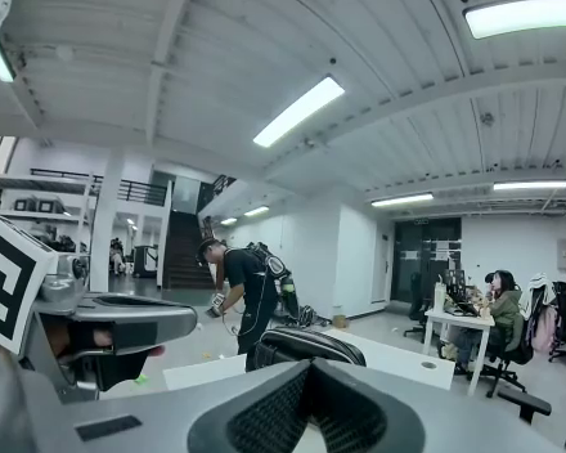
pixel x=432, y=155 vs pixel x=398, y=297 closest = Pixel x=432, y=155
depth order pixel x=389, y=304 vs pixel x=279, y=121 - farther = Pixel x=389, y=304
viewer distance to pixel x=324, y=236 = 3.79 m
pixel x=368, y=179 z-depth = 3.56 m
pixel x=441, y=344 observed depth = 1.47 m
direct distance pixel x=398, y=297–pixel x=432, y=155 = 3.65 m
